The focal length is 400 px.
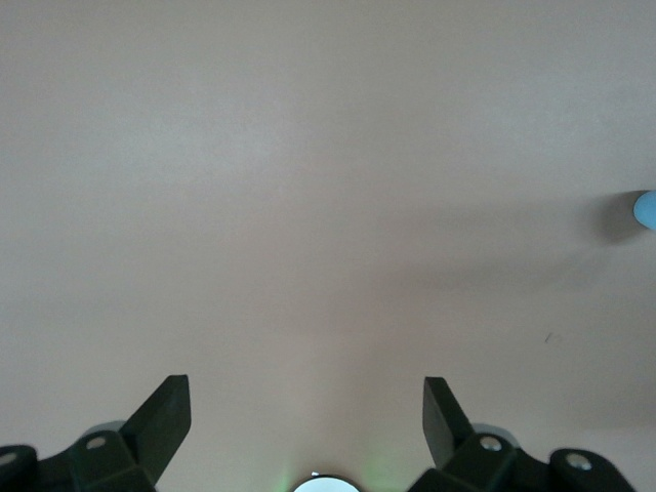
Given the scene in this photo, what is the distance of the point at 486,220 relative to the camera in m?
0.606

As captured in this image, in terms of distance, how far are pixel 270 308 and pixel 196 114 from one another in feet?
1.036

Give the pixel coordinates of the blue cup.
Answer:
(647, 209)

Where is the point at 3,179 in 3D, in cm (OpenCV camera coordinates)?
(-50.6, -10.9, 60.9)

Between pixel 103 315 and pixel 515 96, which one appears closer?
pixel 515 96

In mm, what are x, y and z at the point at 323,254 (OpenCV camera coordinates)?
(-12, 7, 621)

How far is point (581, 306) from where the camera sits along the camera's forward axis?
62.8 cm

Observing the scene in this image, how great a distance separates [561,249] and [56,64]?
806mm

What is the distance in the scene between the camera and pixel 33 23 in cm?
56.6

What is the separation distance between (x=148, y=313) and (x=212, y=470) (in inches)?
12.07

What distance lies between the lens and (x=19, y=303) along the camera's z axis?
647mm

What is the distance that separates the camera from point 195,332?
2.133 feet

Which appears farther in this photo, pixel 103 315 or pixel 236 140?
pixel 103 315

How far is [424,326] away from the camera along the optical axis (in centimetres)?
64.0

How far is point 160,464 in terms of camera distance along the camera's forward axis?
12.6cm

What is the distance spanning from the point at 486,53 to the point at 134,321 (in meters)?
0.678

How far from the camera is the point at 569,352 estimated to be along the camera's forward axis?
64.3cm

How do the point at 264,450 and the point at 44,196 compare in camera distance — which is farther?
the point at 264,450
